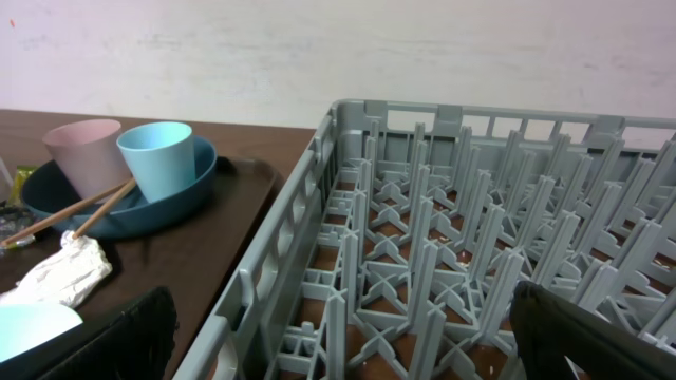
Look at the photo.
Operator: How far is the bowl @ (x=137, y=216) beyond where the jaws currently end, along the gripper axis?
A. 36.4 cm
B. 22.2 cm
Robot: B. 22.2 cm
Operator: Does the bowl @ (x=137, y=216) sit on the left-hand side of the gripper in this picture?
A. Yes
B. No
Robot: A. Yes
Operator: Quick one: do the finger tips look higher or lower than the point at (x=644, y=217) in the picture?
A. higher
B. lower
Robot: B. lower
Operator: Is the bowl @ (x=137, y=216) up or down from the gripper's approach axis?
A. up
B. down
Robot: B. down
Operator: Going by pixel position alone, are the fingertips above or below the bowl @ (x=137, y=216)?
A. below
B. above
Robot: A. below
